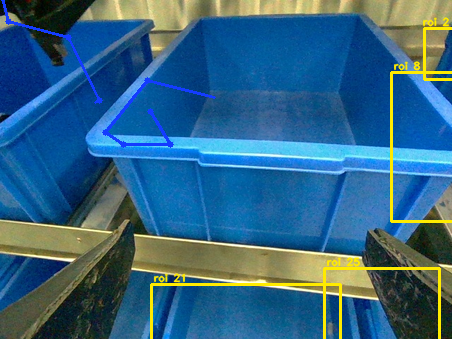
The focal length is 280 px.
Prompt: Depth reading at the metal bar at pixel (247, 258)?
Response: 330 millimetres.

